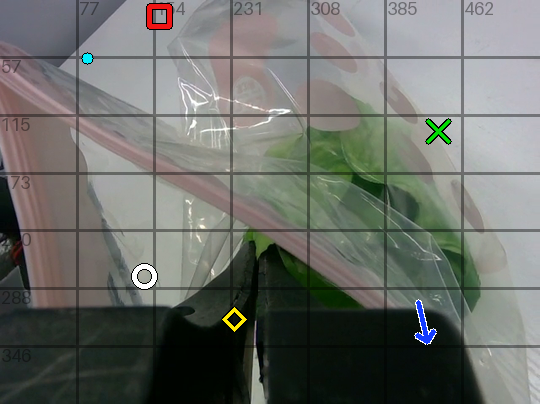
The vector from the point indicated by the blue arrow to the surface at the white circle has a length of thirteen inches.
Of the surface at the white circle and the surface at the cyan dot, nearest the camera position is the surface at the white circle.
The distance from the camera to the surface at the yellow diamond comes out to three inches.
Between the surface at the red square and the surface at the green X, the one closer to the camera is the surface at the green X.
